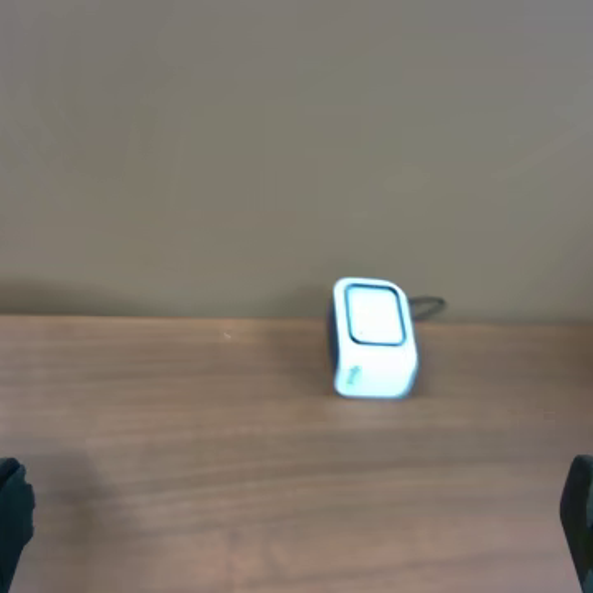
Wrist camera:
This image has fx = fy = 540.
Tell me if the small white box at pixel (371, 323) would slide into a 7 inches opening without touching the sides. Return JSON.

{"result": true}

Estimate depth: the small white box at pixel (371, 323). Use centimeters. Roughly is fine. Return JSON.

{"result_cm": 61}

